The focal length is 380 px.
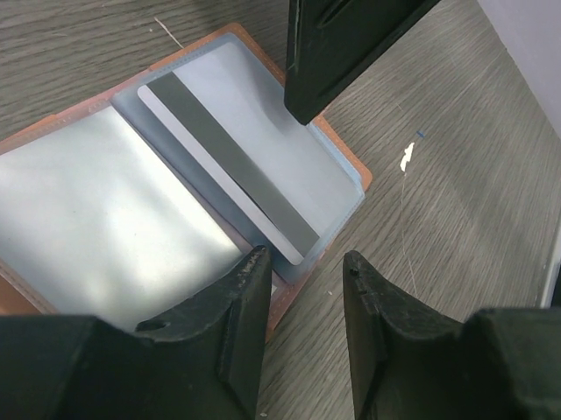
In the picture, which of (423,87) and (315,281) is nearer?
(315,281)

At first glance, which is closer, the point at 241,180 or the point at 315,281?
the point at 241,180

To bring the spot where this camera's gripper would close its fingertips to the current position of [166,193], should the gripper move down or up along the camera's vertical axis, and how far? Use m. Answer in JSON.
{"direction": "up", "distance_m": 0.024}

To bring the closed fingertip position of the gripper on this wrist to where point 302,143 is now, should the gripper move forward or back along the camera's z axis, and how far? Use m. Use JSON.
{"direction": "forward", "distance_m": 0.019}

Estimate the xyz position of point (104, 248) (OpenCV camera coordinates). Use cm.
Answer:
(-5.3, 1.2, 11.9)

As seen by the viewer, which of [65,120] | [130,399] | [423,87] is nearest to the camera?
[130,399]

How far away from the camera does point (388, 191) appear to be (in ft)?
0.698

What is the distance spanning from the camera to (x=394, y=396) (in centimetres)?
6.1

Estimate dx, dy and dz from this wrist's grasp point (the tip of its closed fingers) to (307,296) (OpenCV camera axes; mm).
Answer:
(2, 18, 12)

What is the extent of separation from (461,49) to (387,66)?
13.2 centimetres

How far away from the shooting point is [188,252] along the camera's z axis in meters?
0.133

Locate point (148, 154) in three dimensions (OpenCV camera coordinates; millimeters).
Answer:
(-45, -19, 135)

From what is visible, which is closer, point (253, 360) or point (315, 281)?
point (253, 360)

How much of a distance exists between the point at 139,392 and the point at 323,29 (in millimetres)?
129

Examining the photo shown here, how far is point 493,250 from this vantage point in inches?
10.02

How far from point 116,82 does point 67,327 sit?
13.1cm

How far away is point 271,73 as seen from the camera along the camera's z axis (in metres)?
0.176

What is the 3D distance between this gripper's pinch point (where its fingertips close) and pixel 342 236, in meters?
0.040

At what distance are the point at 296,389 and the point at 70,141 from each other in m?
0.118

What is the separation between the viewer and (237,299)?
9.3 cm

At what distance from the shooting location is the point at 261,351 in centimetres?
12.4

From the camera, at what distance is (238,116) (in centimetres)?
15.4

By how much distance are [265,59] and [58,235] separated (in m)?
0.119

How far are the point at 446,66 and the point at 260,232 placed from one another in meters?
0.252

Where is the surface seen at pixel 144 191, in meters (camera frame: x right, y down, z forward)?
(-0.045, -0.006, 0.131)

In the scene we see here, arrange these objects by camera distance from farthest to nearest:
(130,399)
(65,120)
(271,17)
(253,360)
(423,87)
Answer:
1. (423,87)
2. (271,17)
3. (65,120)
4. (253,360)
5. (130,399)

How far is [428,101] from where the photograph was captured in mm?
268
